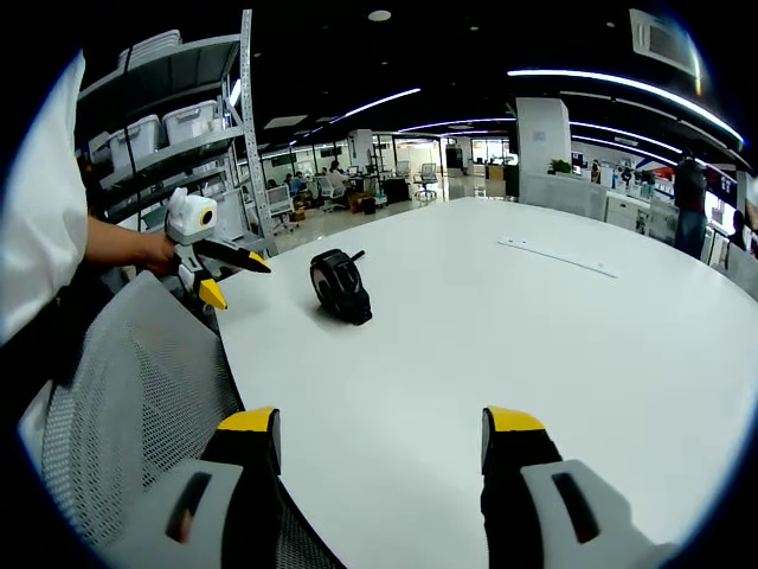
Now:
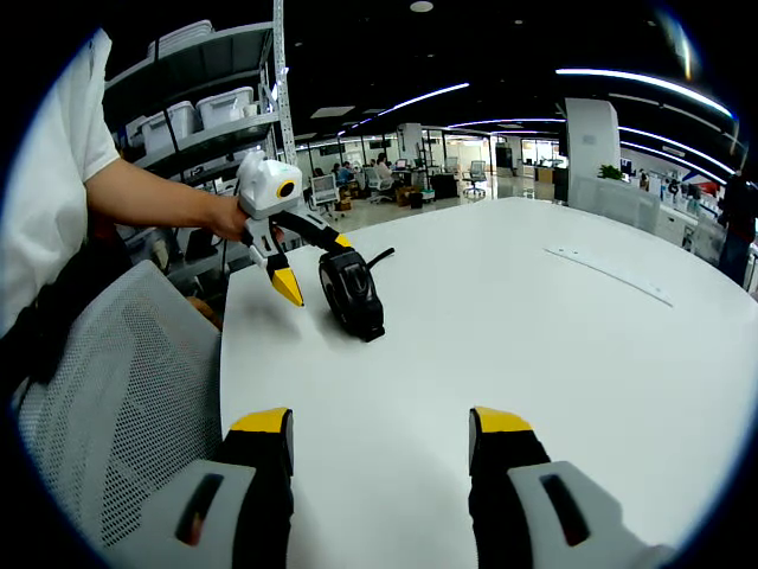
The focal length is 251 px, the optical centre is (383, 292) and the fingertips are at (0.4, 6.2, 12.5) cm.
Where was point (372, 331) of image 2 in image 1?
[363, 316]
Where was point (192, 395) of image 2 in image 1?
[207, 392]
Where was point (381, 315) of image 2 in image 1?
[368, 303]
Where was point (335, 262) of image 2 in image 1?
[328, 261]
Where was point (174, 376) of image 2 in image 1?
[186, 376]
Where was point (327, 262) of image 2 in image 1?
[320, 262]
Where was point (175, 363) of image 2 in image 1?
[185, 365]
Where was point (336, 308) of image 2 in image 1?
[329, 301]
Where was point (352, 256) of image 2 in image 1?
[341, 256]
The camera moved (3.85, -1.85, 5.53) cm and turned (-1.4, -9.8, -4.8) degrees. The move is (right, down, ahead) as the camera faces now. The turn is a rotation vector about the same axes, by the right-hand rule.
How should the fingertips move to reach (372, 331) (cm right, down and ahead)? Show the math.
In image 1: (363, 316)
Lens distortion: small
Corrected for the turn = (363, 316) rotated by (1.4, 9.8, 4.8) degrees = (404, 310)
Parallax in x = 404 - 372 = 32 px
Pixels from centre = 404 - 383 = 21 px
Depth = (focal length * move right - pixels from centre * move ahead) / parallax = (251 * 3.85 - 21 * 5.53) / 32 = (966.35 - 116.13) / 32 = 850.22 / 32 = 26.6 cm
Right of the camera = (x - centre x) * depth / focal length = (372 - 383) * 26.6 / 251 = -1.2 cm
Down from the camera = (y - centre y) * depth / focal length = (331 - 292) * 26.6 / 251 = 4.1 cm
From the fingertips = (right, down, depth) - fingertips = (-1.2, 4.1, 26.6) - (0.4, 6.2, 12.5) = (-1.6, -2.1, 14.1) cm
Between the fingers? no
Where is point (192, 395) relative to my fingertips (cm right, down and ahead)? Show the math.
In image 1: (207, 392)
Lens distortion: too large to triangulate
Estimated depth ~ 19.7 cm
Right of the camera ~ -20.7 cm
Down from the camera ~ 11.1 cm
From the fingertips = (right, down, depth) - fingertips = (-20.7, 11.1, 19.7) - (0.4, 6.2, 12.5) = (-21.1, 4.9, 7.2) cm
Between the fingers? no
